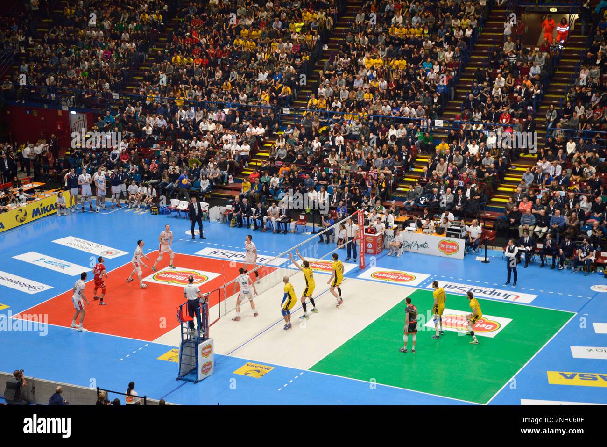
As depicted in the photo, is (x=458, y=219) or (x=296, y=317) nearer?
(x=296, y=317)

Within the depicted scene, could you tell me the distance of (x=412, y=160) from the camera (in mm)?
35781

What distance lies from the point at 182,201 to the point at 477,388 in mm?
20030

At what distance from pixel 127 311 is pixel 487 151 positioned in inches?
685

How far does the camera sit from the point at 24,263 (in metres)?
29.7

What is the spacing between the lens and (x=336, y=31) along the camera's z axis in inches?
1754

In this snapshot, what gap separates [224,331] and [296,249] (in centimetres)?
538

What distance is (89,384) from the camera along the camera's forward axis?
19688 mm

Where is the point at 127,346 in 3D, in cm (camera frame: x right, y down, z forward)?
(-509, 355, 2216)

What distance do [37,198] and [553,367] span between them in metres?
25.3

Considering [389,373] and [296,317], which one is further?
[296,317]

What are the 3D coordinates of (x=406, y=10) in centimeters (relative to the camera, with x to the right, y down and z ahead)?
(562, -1153, 4169)

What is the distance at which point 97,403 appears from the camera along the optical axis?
15.9m

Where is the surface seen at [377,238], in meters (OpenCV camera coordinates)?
(2.93, 0.58, 30.22)

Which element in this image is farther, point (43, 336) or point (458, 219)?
point (458, 219)

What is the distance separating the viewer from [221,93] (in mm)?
42344

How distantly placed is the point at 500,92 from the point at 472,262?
10.5 m

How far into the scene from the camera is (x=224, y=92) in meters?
42.1

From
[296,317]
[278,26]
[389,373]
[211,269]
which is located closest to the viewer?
[389,373]

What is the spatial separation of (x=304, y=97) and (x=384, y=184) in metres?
10.5

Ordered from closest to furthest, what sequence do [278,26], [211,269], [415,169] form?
[211,269]
[415,169]
[278,26]

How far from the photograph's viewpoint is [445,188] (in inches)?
1292

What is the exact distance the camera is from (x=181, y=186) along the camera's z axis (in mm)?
37062
